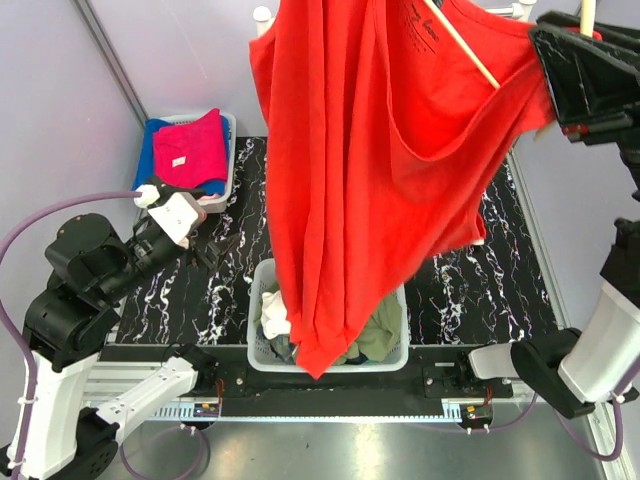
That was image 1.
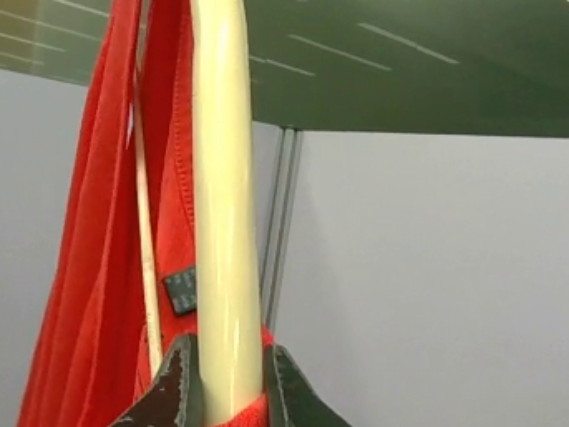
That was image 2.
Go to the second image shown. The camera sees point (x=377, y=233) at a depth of 0.98 metres.
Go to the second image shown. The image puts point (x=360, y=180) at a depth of 1.02 metres.
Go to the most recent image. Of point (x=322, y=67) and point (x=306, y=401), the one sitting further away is point (x=322, y=67).
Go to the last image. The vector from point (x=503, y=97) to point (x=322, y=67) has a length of 0.62 metres.
